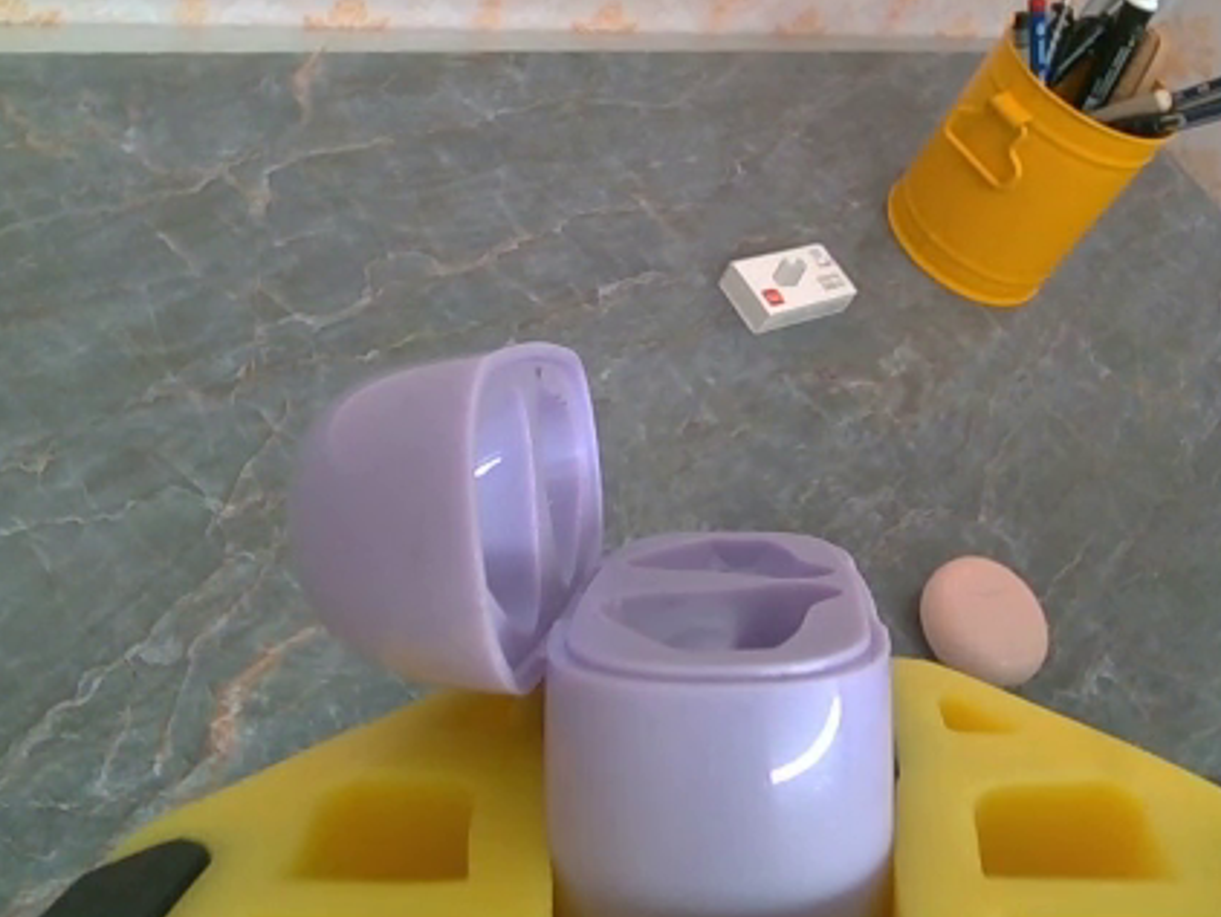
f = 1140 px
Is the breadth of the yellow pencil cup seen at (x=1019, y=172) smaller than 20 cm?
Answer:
Yes
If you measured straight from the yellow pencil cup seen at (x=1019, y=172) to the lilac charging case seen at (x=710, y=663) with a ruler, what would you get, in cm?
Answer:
47.4 cm
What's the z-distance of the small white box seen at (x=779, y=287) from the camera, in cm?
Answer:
49.1 cm
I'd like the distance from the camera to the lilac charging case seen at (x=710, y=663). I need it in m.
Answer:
0.061 m
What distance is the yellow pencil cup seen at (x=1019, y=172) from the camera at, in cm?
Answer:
50.8 cm
